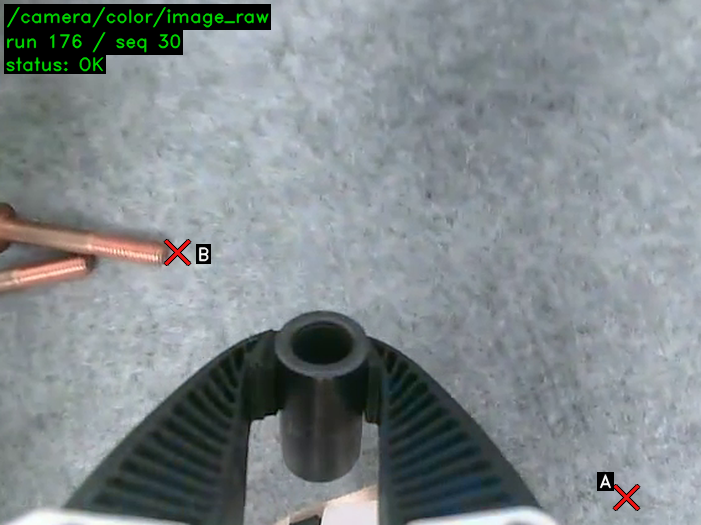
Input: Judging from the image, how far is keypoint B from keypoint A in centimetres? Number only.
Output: 21.1
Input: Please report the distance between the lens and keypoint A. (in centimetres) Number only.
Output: 23.0
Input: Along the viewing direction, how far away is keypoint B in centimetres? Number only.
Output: 23.1
